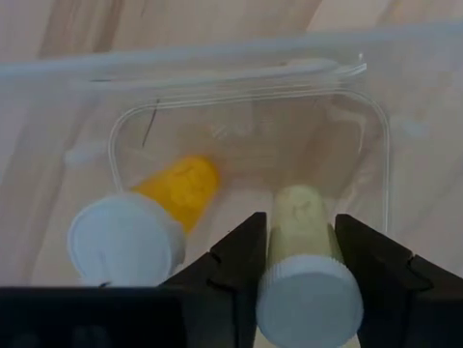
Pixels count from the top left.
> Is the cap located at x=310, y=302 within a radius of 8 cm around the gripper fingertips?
yes
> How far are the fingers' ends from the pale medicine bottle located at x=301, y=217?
about 0.4 in
